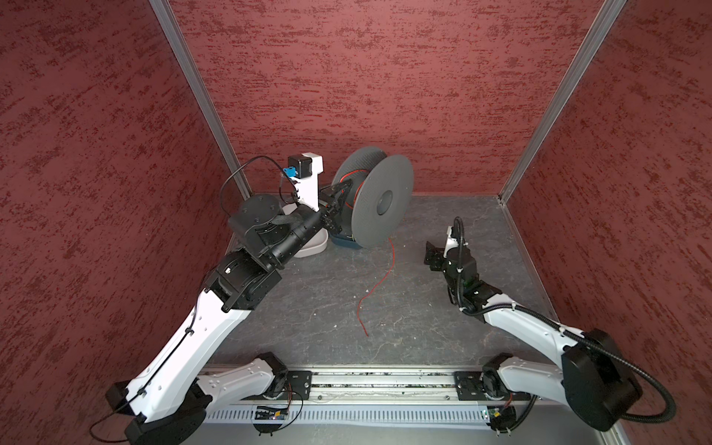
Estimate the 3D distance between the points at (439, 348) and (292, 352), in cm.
45.2
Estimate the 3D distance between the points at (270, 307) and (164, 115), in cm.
65.9
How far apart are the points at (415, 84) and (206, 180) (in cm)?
79.3
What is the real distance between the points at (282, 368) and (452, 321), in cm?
53.8
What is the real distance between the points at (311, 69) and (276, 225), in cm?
67.0
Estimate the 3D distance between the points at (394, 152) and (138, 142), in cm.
80.2
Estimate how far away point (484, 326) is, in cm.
86.9
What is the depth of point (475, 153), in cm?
109.6
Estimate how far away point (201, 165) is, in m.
0.928
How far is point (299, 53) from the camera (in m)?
0.806
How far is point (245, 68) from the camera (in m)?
0.847
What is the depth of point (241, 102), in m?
0.935
